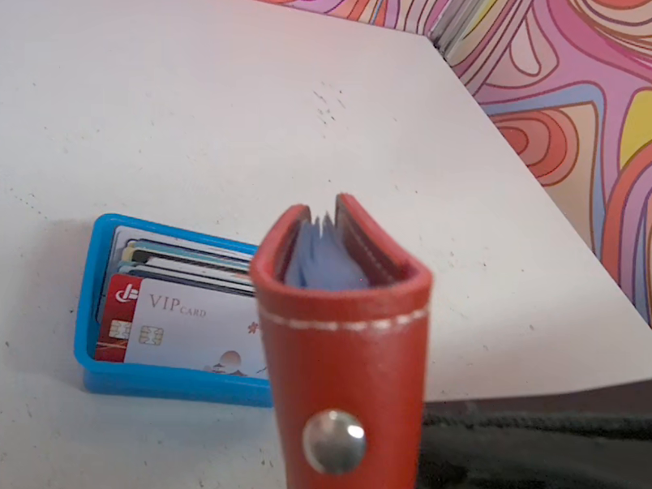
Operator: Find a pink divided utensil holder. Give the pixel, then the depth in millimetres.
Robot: This image doesn't seem to have a pink divided utensil holder in it.
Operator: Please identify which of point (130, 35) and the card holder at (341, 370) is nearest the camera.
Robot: the card holder at (341, 370)
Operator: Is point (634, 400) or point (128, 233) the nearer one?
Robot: point (634, 400)
